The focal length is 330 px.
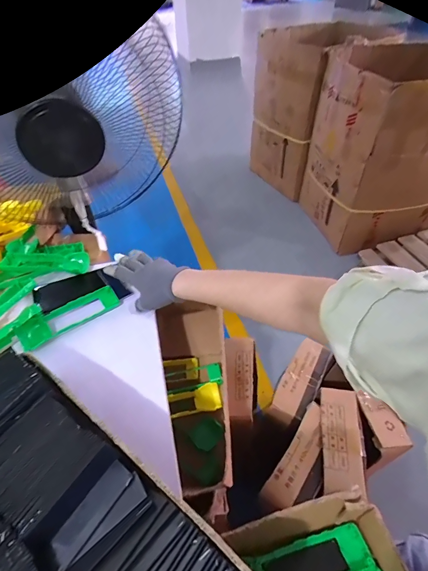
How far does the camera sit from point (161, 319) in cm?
67.4

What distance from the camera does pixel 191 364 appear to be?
655 mm

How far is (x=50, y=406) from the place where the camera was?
0.353 m

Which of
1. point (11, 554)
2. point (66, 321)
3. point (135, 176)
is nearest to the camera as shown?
point (11, 554)

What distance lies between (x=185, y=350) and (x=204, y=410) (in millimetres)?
132

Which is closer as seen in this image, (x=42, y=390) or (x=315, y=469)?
(x=42, y=390)

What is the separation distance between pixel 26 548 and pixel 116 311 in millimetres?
337

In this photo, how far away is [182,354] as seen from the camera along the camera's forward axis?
2.190 ft

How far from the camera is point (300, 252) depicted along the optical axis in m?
1.556

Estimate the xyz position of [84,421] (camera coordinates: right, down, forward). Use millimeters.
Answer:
(-136, 143, 343)

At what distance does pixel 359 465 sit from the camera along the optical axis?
0.617 meters

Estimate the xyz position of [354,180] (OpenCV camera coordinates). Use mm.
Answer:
(548, -407, 1271)

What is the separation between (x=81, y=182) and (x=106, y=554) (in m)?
0.624

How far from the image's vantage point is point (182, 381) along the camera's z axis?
63.1 cm

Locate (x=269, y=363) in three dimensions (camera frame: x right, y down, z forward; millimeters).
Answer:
(197, 278, 1167)

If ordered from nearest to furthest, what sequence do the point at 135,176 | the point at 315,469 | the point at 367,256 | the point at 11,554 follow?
1. the point at 11,554
2. the point at 315,469
3. the point at 135,176
4. the point at 367,256

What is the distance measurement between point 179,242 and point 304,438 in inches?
49.32

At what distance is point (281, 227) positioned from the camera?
1570mm

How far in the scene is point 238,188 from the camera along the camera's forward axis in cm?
166.8

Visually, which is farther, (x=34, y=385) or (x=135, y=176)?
(x=135, y=176)

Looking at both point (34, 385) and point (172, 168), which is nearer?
point (34, 385)

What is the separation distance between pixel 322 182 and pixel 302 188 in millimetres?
210

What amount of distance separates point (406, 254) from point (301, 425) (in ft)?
3.514
